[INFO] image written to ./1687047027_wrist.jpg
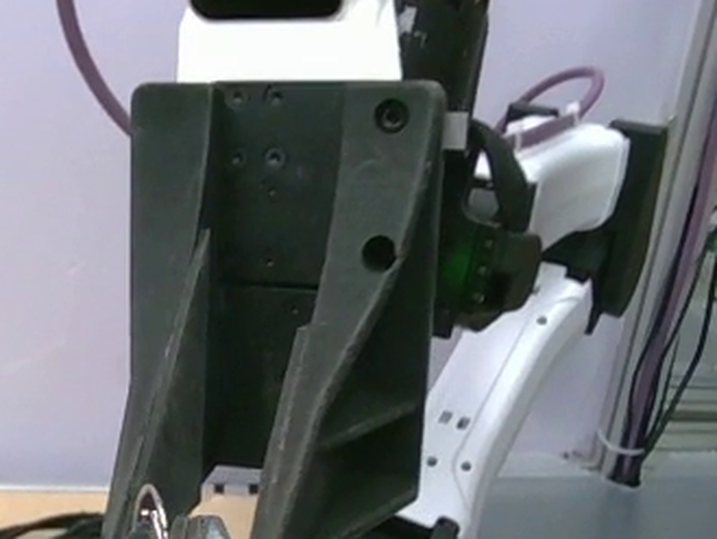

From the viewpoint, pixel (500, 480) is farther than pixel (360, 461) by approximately 58.3 centimeters.
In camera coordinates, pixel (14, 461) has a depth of 77.4 centimeters.
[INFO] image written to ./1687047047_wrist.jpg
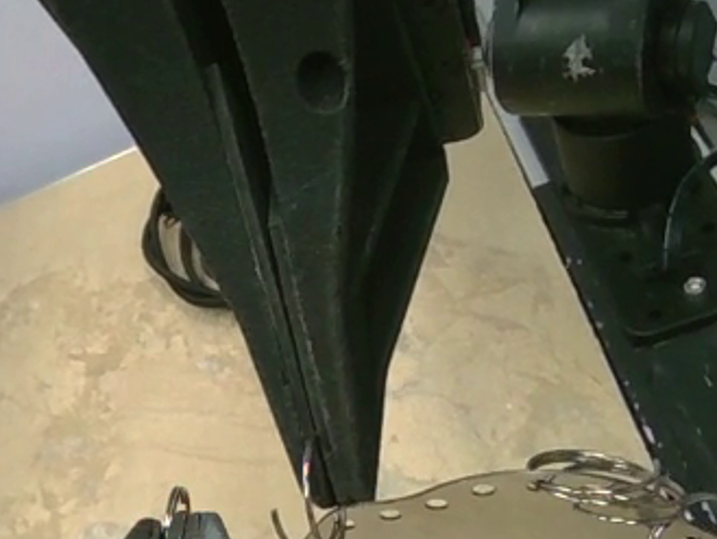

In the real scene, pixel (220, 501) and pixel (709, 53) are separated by 30.9 centimeters, point to point.
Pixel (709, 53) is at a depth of 43.7 centimeters.
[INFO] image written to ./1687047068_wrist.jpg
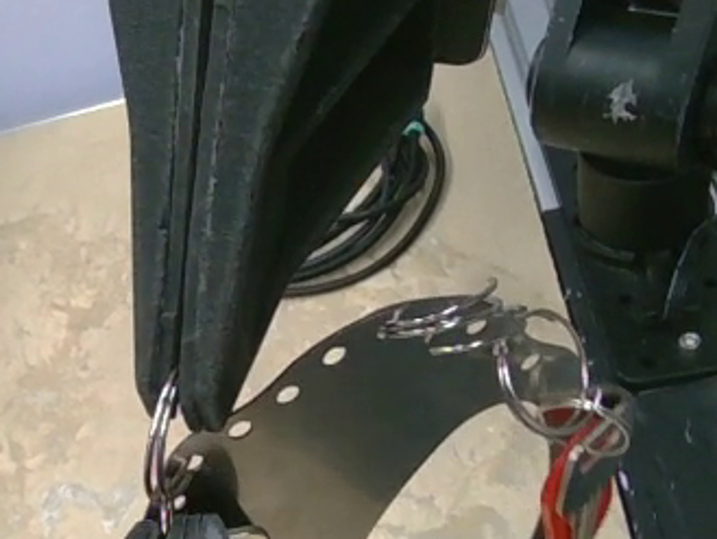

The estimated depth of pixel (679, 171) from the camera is 42.8 centimeters.
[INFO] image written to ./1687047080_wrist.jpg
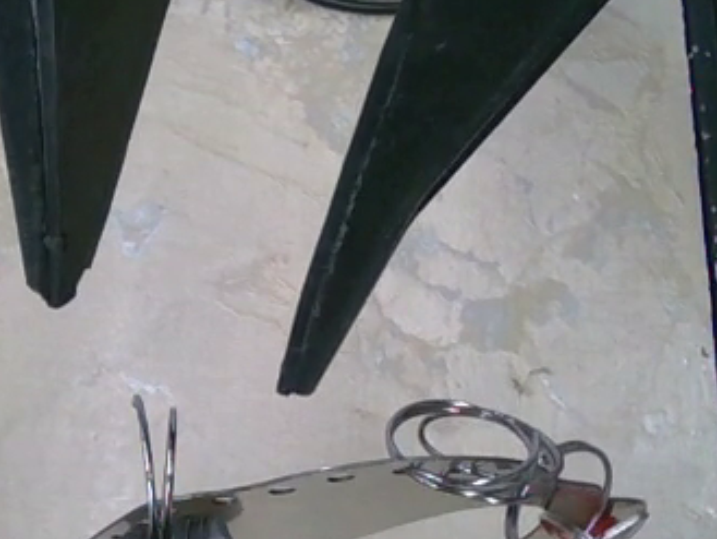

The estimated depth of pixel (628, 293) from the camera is 40.2 centimeters.
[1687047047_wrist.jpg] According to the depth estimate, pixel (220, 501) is 48.0 centimeters from the camera.
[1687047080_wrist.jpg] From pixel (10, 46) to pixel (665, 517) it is 31.5 centimeters.
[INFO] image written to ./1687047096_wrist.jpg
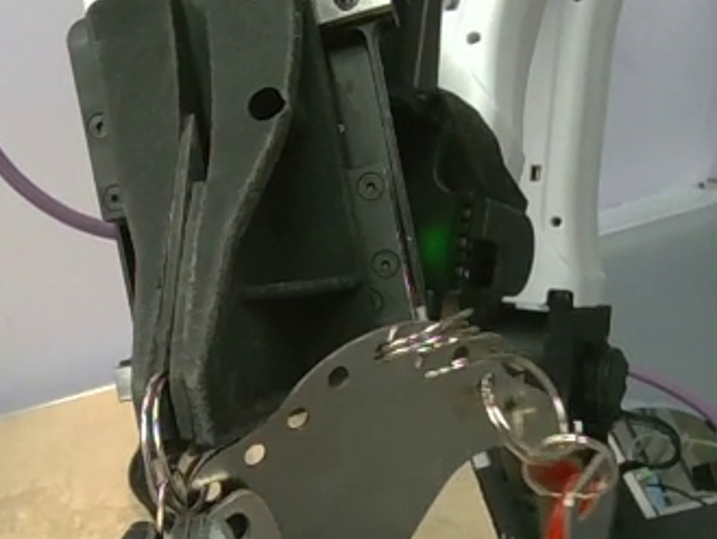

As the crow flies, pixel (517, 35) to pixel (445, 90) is 4.0 centimeters.
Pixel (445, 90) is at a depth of 37.7 centimeters.
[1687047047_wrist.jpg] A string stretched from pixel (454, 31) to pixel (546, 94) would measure 25.5 centimeters.
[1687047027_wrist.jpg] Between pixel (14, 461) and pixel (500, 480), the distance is 41.9 centimeters.
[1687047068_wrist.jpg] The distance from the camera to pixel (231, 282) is 12.8 centimeters.
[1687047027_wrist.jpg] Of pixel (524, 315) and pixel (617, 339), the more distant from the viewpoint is pixel (617, 339).
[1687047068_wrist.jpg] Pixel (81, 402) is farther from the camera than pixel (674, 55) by 12.2 centimeters.
